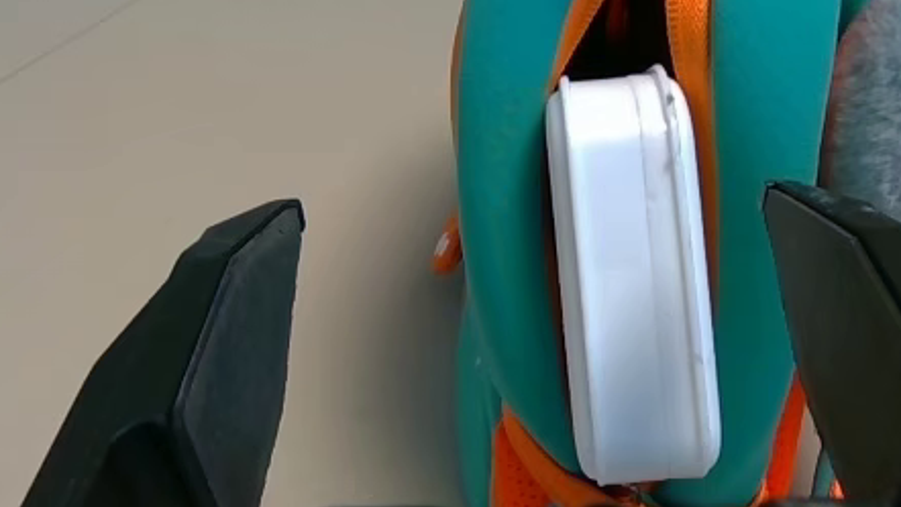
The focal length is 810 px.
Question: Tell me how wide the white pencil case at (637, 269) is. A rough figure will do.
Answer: 3 cm

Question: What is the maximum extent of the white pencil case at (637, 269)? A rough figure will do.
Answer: 8 cm

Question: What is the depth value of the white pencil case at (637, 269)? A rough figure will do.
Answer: 16 cm

